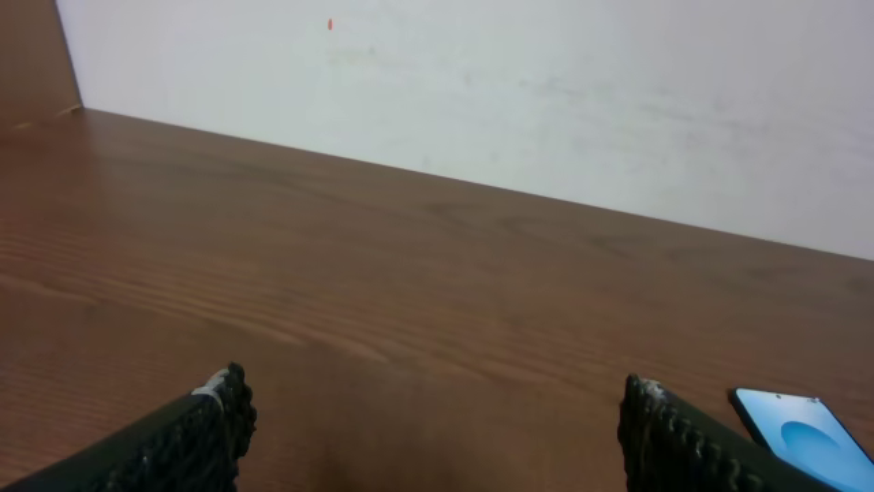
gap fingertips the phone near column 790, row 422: 35.1 cm
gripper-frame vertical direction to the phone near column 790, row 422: down
